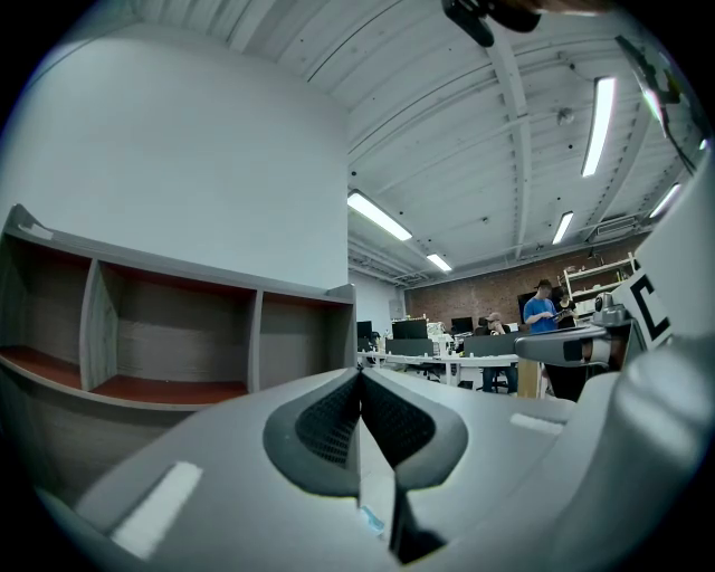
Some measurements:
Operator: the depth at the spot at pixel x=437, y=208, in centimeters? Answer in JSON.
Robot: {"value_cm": 230.2}
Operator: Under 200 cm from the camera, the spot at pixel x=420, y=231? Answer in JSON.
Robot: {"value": false}
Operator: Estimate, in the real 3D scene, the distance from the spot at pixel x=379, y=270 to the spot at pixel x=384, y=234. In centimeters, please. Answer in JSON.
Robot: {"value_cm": 180.8}
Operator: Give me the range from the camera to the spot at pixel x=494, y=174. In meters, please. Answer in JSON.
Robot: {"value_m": 1.548}
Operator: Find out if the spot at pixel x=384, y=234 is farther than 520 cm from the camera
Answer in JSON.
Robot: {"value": false}
